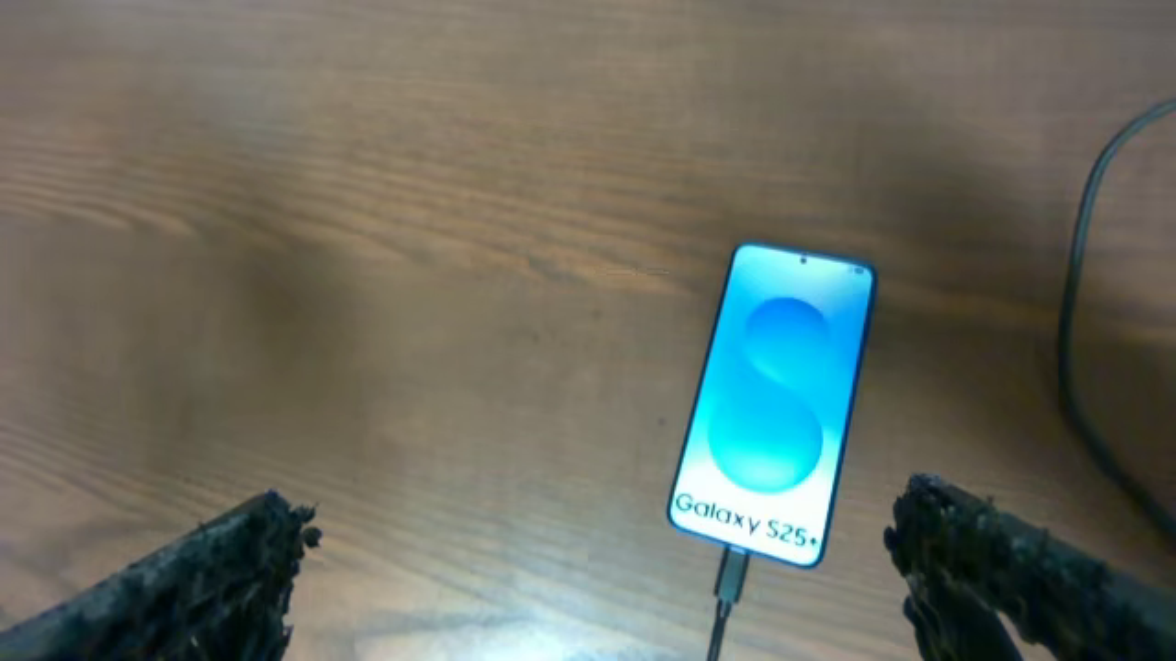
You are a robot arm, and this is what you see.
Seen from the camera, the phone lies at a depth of 29.2 centimeters.
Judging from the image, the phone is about 15.6 centimeters long.
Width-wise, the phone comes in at 7.5 centimeters.
